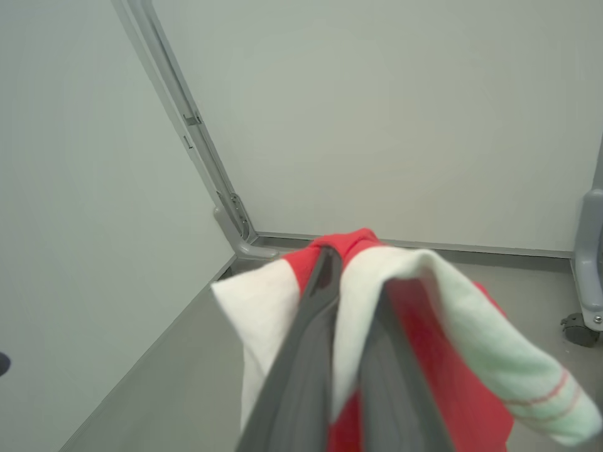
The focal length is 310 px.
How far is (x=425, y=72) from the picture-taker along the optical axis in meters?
0.577

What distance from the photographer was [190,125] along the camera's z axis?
91.7 centimetres

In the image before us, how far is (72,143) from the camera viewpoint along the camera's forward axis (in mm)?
641

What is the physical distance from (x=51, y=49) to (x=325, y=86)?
535 mm

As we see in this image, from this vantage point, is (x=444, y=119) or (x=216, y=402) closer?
(x=444, y=119)

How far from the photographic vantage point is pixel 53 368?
61.9cm

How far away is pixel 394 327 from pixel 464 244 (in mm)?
782

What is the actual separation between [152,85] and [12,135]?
32.1cm

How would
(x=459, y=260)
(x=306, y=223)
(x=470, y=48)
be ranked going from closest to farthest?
(x=470, y=48), (x=459, y=260), (x=306, y=223)

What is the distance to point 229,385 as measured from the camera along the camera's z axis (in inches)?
28.88

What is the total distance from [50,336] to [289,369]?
0.744m

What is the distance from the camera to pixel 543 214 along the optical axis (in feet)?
1.999

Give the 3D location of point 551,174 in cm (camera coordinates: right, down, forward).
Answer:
(50.0, -10.4, 56.1)

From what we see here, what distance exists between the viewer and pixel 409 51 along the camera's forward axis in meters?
0.571

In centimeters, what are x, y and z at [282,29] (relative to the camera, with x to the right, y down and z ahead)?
(-4.1, -42.7, 66.9)

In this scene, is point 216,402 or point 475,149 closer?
point 475,149

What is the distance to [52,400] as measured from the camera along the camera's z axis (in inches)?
24.26

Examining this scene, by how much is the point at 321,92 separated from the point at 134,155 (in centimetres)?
45.6

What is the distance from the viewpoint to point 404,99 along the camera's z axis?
0.625 meters

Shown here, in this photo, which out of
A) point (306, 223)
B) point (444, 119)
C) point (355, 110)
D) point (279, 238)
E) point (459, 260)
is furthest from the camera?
point (279, 238)

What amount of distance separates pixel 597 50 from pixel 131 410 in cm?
119.0

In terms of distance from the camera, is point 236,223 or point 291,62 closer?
point 291,62

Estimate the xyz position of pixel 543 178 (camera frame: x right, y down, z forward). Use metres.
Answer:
(0.492, -0.097, 0.572)
